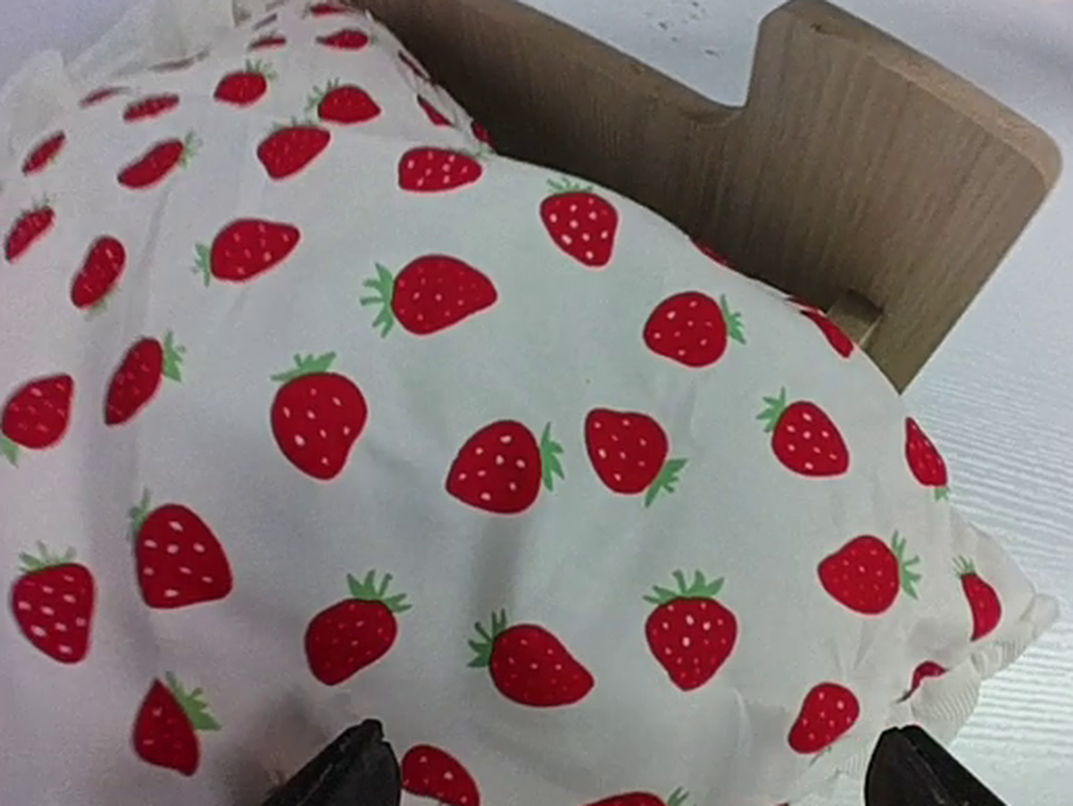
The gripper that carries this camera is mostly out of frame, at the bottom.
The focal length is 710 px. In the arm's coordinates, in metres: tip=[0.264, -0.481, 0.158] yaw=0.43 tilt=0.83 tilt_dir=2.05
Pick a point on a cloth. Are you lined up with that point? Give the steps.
Cloth: pixel (511, 401)
Where the gripper would land, going straight down: (644, 758)
Gap right in the picture ≈ -0.021 m
Gap up in the picture ≈ 0.059 m
Picture right, in the arm's axes = (cos(yaw), sin(yaw)) = (cos(0.43), sin(0.43)) = (0.909, 0.417)
Picture up, in the arm's axes = (-sin(yaw), cos(yaw)) = (-0.417, 0.909)
Move = gap right × picture right + gap up × picture up = -0.021 × (0.909, 0.417) + 0.059 × (-0.417, 0.909) = (-0.044, 0.045) m
Target = tip + move = (0.264, -0.481) + (-0.044, 0.045) = (0.220, -0.436) m
Distance to move = √((-0.044)² + 0.045²) = 0.063 m
Lined up (within 0.02 m)? 0.063 ≥ 0.02, so no
